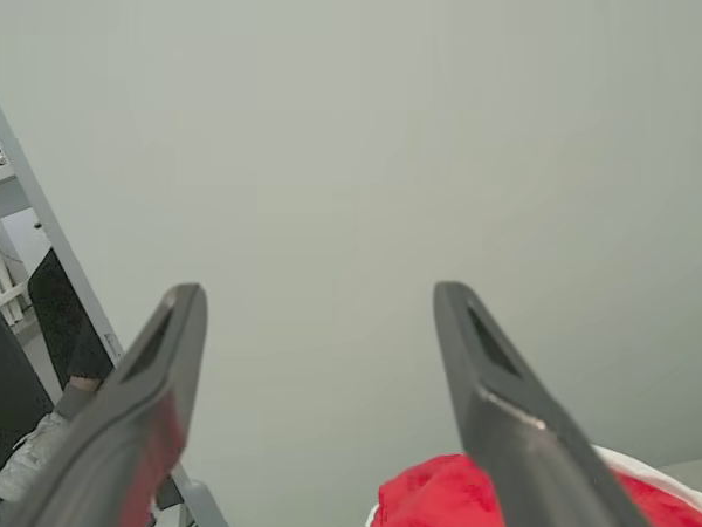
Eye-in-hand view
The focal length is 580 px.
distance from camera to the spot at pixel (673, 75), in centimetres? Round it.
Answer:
56 centimetres.
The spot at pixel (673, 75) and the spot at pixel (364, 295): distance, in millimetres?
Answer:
398 millimetres.
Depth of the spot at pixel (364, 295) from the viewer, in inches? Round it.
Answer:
28 inches.
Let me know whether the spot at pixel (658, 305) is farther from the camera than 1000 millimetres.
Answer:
Nope.
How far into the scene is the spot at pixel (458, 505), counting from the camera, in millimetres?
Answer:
384 millimetres.
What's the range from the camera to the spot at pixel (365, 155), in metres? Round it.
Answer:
0.63 metres.
